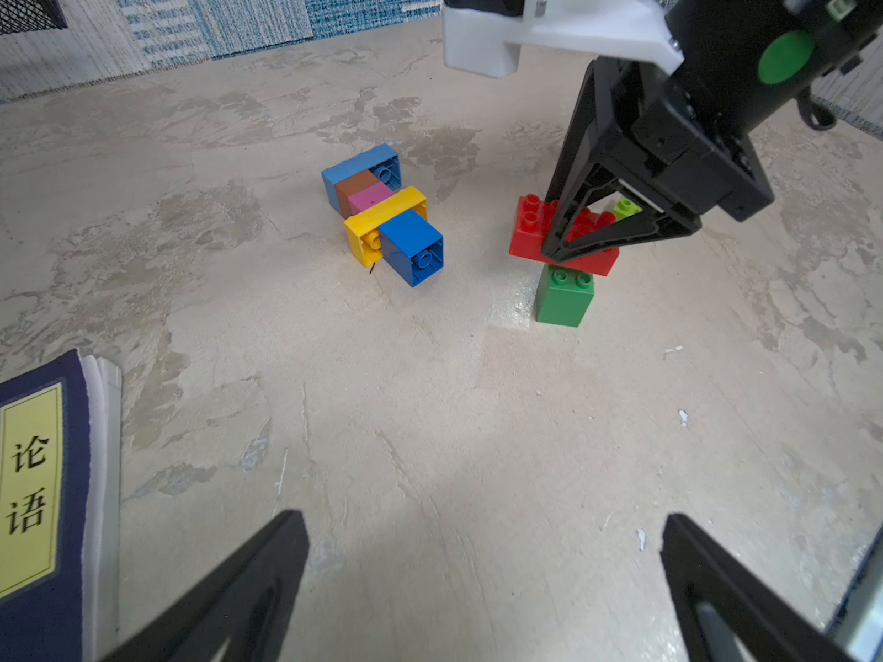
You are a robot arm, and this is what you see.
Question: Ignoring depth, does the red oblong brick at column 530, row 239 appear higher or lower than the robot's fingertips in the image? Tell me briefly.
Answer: The red oblong brick at column 530, row 239 is higher in the image.

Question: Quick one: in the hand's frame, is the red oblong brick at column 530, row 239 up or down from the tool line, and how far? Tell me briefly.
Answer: Estimate: 0.028 m up.

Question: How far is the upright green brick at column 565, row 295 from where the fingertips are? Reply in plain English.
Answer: Around 0.170 m to the upright green brick at column 565, row 295.

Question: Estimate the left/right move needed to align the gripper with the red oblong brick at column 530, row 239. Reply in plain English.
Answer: 0.025 m to the right to line up with the red oblong brick at column 530, row 239.

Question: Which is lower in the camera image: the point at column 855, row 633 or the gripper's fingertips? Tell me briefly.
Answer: The point at column 855, row 633 is lower in the camera image.

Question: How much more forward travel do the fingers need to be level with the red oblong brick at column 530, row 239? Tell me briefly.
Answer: Approx. 0.159 m.

